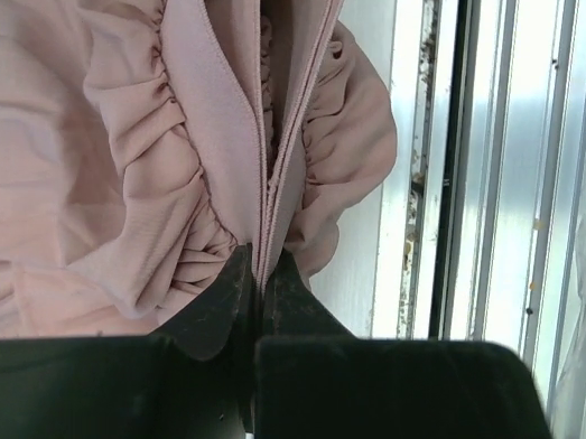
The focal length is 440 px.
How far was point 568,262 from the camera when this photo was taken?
0.774ft

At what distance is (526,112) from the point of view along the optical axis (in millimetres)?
226

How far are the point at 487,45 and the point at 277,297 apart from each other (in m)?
0.194

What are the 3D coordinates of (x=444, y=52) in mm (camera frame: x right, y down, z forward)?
(78, -87, 223)

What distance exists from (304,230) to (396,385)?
0.127 metres

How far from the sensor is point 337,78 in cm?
16.0

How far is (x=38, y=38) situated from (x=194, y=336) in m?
0.170

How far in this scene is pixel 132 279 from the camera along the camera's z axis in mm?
165

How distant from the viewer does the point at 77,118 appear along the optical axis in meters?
0.182

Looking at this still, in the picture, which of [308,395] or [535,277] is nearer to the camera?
[308,395]

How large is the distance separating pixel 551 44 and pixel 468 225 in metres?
0.101

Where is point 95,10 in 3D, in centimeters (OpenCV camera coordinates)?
(-7.7, -8.2, 16.3)

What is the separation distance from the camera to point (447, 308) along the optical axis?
244 millimetres

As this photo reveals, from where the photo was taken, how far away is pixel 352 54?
16.3cm

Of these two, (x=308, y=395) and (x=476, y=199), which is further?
(x=476, y=199)

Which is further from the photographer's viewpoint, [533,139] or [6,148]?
[533,139]

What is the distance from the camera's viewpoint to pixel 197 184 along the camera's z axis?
17.1 centimetres

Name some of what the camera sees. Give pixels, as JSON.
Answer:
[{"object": "doubled waistband", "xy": [258, 101]}]
